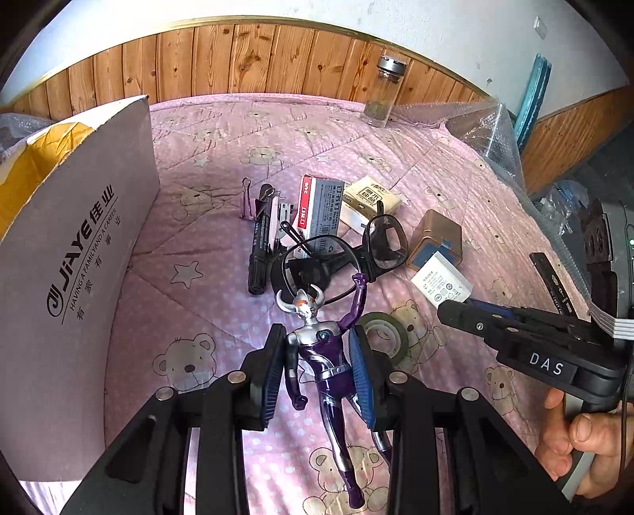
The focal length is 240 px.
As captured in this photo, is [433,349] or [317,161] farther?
[317,161]

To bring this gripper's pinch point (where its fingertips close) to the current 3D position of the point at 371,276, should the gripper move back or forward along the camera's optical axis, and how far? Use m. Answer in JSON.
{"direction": "forward", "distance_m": 0.069}

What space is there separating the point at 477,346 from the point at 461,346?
0.081 ft

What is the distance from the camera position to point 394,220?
236 millimetres

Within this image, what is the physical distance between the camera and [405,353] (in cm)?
17.6

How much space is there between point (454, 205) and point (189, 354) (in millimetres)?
409

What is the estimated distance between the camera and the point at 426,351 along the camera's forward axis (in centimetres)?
18.7

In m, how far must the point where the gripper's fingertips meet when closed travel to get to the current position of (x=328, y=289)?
0.079

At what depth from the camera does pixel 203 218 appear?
0.741 ft

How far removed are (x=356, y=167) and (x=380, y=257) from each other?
0.577 ft

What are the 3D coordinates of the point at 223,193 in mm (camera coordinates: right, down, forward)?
(-106, -86, 254)

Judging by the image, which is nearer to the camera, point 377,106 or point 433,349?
point 433,349

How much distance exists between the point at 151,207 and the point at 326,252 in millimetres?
202

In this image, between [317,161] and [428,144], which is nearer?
[317,161]

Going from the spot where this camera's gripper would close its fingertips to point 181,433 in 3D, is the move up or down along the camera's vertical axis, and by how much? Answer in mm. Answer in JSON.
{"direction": "down", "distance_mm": 17}

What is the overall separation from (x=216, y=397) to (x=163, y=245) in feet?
0.613

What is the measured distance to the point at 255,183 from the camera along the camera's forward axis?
274 mm

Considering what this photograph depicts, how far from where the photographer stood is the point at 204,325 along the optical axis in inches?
6.48

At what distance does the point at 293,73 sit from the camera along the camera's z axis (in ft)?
1.467

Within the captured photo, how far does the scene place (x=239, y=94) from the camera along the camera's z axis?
17.80 inches

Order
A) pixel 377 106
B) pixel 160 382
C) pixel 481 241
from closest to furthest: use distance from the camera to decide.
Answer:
1. pixel 160 382
2. pixel 481 241
3. pixel 377 106

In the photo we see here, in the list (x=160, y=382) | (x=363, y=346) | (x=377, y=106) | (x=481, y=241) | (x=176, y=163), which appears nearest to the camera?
(x=363, y=346)

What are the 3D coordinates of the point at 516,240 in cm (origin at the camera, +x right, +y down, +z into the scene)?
(38.1, -5.5, 34.9)

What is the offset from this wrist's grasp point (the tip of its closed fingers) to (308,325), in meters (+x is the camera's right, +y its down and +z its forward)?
(-0.004, -0.007, -0.015)

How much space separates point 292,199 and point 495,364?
0.287 metres

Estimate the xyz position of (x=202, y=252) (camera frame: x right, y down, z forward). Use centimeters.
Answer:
(-10.3, -1.5, 20.2)

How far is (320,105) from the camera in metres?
0.519
